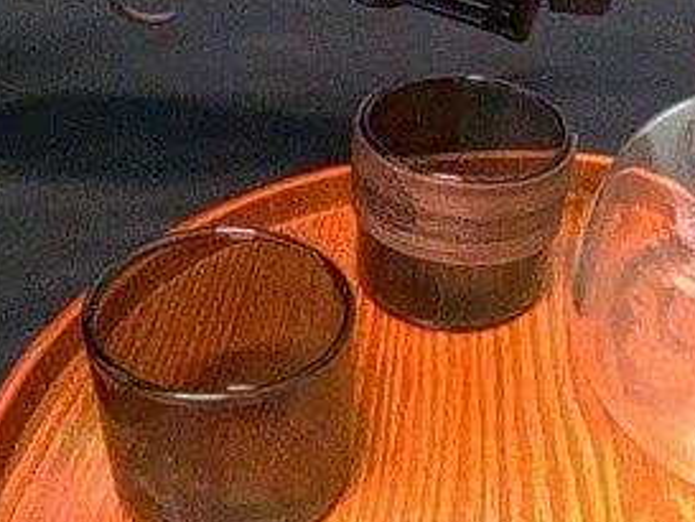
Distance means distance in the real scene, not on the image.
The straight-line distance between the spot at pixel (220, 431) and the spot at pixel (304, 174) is 17cm.
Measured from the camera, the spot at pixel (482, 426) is 29cm away.
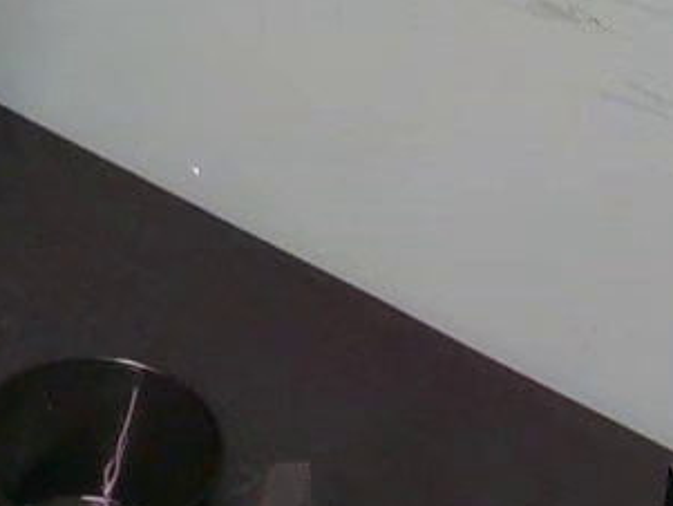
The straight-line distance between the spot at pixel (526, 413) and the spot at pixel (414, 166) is 13cm.
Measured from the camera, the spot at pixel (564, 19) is 36cm away.
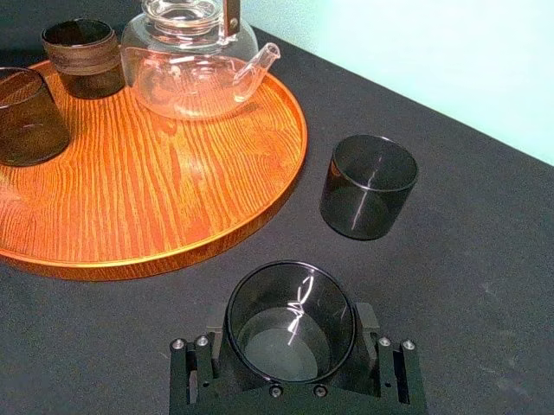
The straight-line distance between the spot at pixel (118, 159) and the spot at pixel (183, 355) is 23cm.
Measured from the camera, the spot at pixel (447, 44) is 37cm away.
